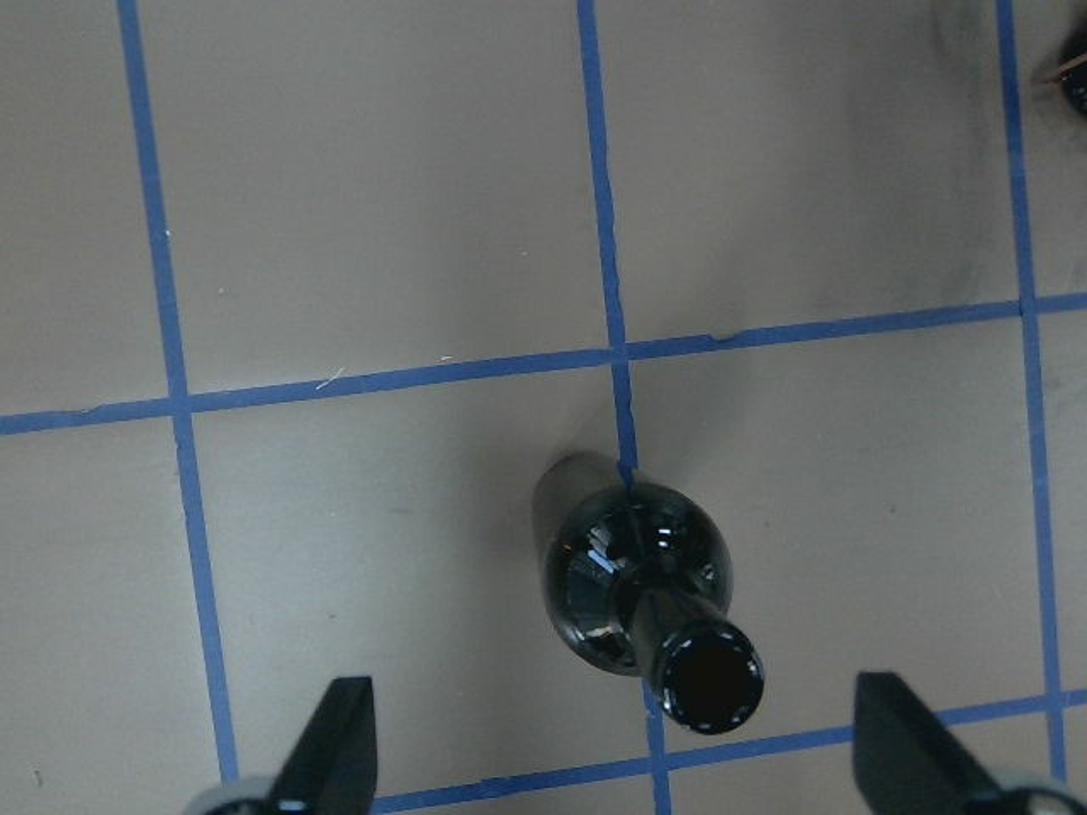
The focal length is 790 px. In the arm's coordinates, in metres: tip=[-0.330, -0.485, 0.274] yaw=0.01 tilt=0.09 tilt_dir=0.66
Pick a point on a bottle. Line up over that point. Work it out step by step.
Bottle: pixel (636, 567)
Spot straight below the gripper: (557, 546)
Error right in the image ≈ 0.025 m
Error up in the image ≈ -0.003 m
Image right, in the arm's axes = (cos(yaw), sin(yaw)) = (cos(0.01), sin(0.01)) = (1.000, 0.010)
Image up, in the arm's axes = (-sin(yaw), cos(yaw)) = (-0.010, 1.000)
Move = error right · image right + error up · image up = 0.025 · (1.000, 0.010) + (-0.003) · (-0.010, 1.000) = (0.025, -0.003) m
New position = tip + move = (-0.330, -0.485) + (0.025, -0.003) = (-0.305, -0.488) m
Length of the move = √(0.025² + (-0.003)²) = 0.025 m
Lined up before moving (within 0.02 m)? 0.025 ≥ 0.02, so no
